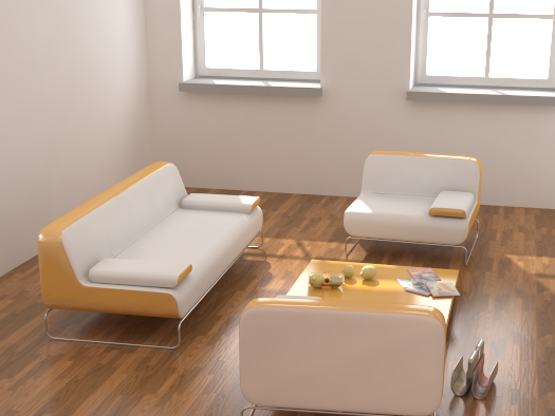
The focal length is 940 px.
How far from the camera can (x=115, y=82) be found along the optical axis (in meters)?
8.26

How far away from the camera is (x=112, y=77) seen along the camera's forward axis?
8.20 metres

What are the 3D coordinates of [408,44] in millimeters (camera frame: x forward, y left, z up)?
(8270, -1147, 1420)

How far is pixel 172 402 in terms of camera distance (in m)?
4.64

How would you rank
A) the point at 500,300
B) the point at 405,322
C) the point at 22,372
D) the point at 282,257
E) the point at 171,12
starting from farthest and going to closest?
the point at 171,12 > the point at 282,257 > the point at 500,300 > the point at 22,372 > the point at 405,322

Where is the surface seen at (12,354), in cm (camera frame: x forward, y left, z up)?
(525, 148, -82)

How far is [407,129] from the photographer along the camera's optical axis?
845cm

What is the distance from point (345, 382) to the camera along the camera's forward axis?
4123 mm

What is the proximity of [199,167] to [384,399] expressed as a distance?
206 inches

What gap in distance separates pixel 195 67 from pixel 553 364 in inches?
205

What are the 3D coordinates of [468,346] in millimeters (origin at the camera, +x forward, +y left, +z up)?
(5294, -1098, -796)

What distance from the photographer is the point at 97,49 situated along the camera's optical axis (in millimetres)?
7893

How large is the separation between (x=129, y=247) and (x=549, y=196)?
4.09m

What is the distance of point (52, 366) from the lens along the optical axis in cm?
508

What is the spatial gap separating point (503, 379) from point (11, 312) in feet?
9.99

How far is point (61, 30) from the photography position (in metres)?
7.27

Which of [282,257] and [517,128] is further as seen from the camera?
[517,128]

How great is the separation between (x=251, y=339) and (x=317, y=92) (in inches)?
184

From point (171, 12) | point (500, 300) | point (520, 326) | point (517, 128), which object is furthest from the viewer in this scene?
point (171, 12)

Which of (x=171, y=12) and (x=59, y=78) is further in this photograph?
(x=171, y=12)

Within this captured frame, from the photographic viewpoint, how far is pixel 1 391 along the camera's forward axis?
479 cm

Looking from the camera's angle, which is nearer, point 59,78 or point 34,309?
point 34,309

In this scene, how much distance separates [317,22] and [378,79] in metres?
0.84
